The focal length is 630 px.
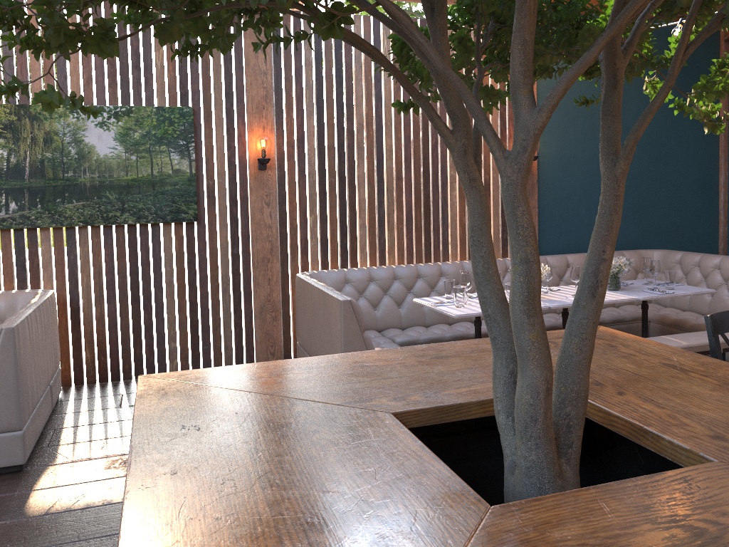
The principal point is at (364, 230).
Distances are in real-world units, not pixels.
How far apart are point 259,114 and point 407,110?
12.7 feet

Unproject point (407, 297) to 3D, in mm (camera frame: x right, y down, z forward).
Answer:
(405, 624, 5926)

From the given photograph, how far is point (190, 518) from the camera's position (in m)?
1.11

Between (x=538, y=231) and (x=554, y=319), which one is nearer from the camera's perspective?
(x=554, y=319)

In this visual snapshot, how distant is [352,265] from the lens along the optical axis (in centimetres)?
602

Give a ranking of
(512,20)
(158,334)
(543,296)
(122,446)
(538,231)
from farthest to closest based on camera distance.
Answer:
(538,231) > (158,334) > (543,296) > (122,446) > (512,20)

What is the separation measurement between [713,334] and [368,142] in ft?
12.8

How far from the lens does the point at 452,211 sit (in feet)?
20.7

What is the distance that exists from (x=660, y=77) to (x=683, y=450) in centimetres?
667

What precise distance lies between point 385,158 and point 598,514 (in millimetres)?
5140

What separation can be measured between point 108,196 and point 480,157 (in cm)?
441

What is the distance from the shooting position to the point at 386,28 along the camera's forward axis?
6011 millimetres

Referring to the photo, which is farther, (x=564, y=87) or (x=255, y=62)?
(x=255, y=62)

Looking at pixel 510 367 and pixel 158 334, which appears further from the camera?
pixel 158 334

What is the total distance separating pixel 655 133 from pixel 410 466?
22.3 feet

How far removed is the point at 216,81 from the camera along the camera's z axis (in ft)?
18.2

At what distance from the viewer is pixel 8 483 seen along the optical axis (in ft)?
11.5

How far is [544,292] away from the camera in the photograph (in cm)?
533

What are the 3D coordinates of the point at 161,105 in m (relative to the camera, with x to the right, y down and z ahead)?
(-1.74, -1.08, 5.42)

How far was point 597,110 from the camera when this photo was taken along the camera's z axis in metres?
6.84

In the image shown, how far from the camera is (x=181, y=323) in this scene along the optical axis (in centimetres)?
556

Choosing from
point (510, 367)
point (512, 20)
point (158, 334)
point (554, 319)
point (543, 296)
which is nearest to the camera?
point (510, 367)

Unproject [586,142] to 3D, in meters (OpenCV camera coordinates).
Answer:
(2.41, -0.96, 6.82)
